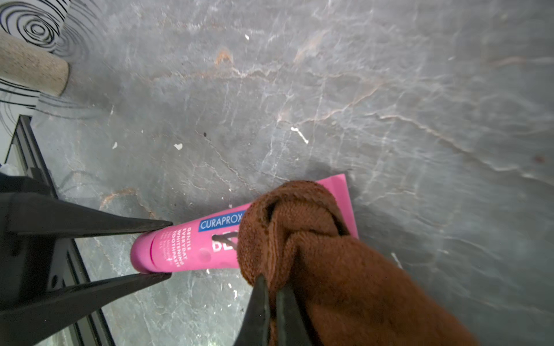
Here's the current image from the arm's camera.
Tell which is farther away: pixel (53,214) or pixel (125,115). pixel (125,115)
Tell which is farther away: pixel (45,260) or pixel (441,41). pixel (45,260)
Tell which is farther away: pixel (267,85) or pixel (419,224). pixel (267,85)
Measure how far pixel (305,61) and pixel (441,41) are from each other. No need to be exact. 0.07 meters
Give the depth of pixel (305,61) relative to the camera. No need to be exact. 0.13 meters
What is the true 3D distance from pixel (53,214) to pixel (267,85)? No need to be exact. 0.15 meters
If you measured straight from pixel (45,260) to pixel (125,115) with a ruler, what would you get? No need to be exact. 0.16 meters
